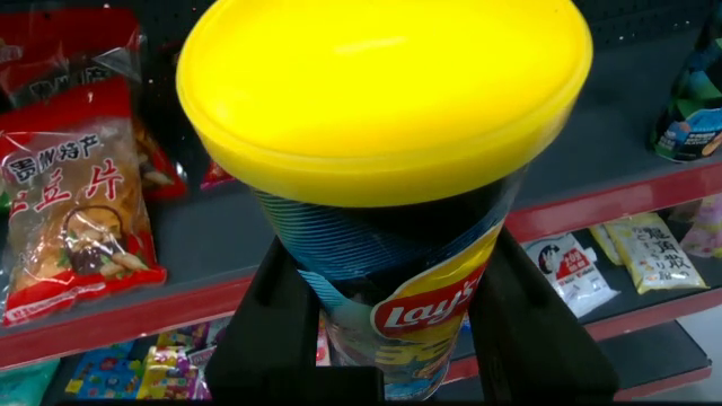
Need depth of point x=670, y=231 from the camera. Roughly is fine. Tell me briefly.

812 millimeters, roughly.

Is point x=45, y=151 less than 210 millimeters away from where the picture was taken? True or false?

false

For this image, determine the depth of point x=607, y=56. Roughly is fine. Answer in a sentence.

I'd estimate 597 millimeters.

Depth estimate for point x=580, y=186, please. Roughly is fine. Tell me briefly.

411 millimeters, roughly.

